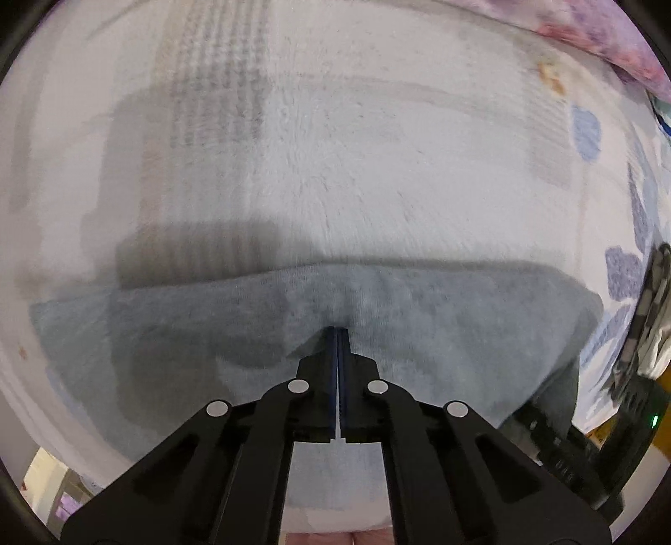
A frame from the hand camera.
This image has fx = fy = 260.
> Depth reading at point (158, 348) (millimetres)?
113
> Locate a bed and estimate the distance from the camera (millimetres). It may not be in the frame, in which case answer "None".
(335, 146), 109 mm
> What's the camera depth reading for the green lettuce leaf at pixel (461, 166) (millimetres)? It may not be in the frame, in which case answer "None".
None
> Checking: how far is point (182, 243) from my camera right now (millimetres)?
114
